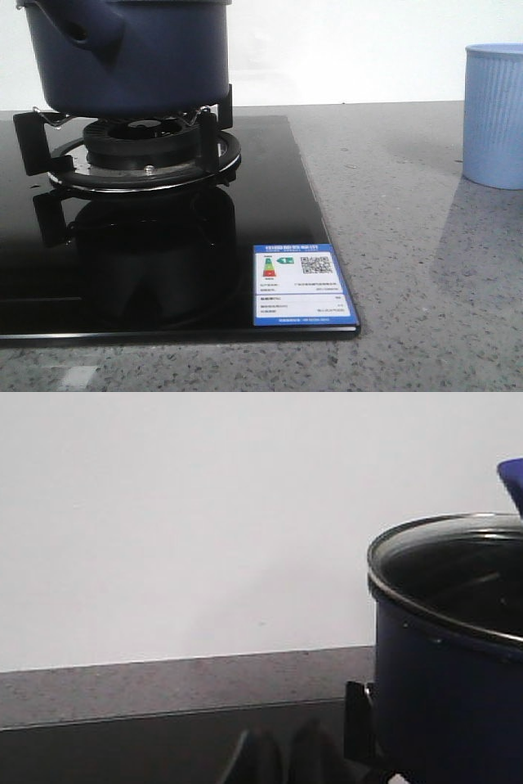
(1) Tell me the distance from the viewpoint to the point at 467,765.
Solution: 29.1 centimeters.
(2) How far from the camera would you say the point at 273,719 is?
Solution: 50.2 centimeters.
(3) what is distance of the point at 330,537 to the camera
Solution: 57.9 centimeters.
(4) Depth reading at the point at 7,561?
Solution: 54.6 centimeters.
